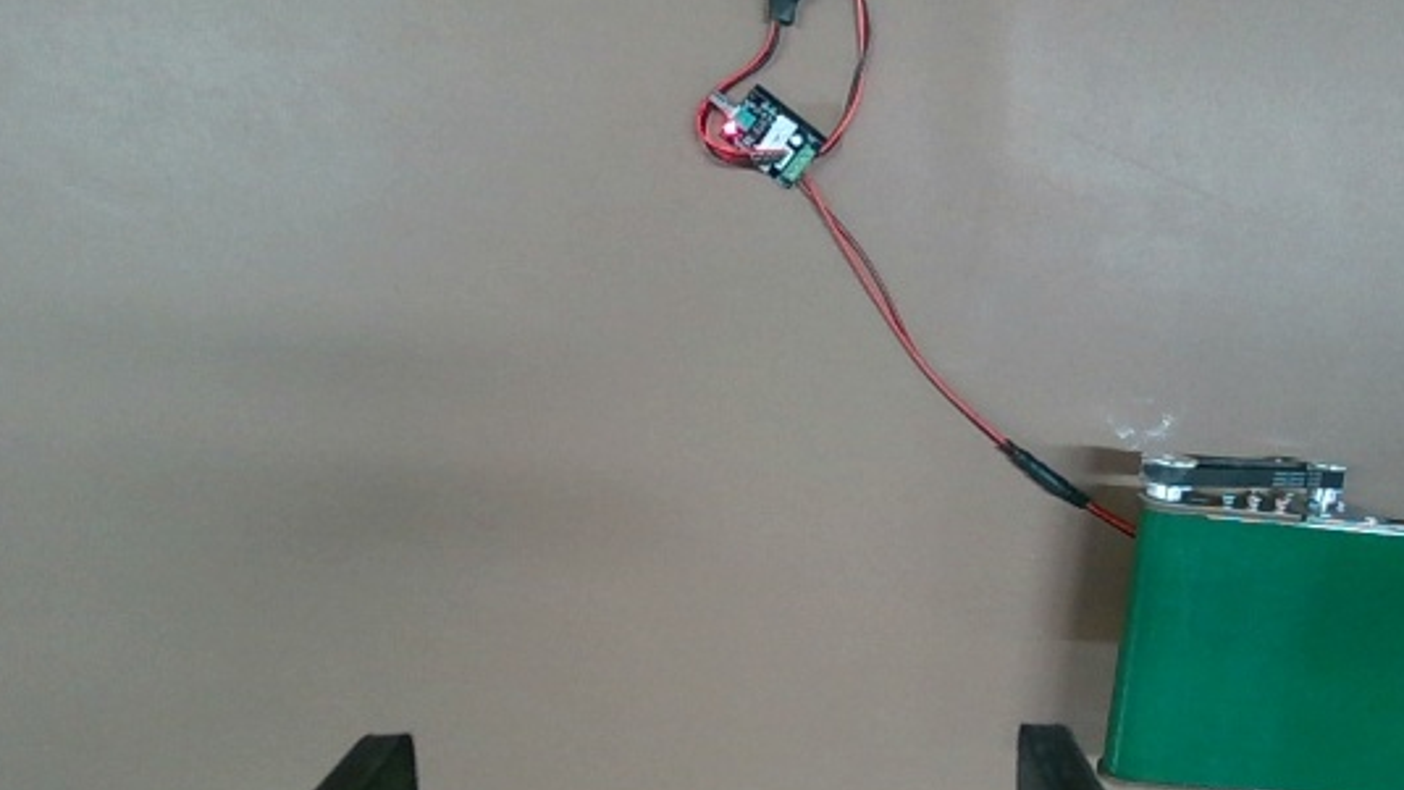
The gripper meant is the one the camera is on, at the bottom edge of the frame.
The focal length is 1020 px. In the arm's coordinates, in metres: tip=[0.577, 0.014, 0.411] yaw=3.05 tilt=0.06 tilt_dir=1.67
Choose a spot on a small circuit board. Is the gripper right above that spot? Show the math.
Small circuit board: pixel (764, 127)
Going straight down, the gripper lands at: (762, 371)
Gap right in the picture ≈ 0.005 m
Gap up in the picture ≈ 0.135 m
Picture right, in the arm's axes = (cos(yaw), sin(yaw)) = (cos(3.05), sin(3.05)) = (-0.996, 0.091)
Picture up, in the arm's axes = (-sin(yaw), cos(yaw)) = (-0.091, -0.996)
Move = gap right × picture right + gap up × picture up = 0.005 × (-0.996, 0.091) + 0.135 × (-0.091, -0.996) = (-0.017, -0.134) m
Target = tip + move = (0.577, 0.014) + (-0.017, -0.134) = (0.560, -0.120) m
Distance to move = √((-0.017)² + (-0.134)²) = 0.135 m
Lined up (within 0.02 m)? 0.135 ≥ 0.02, so no
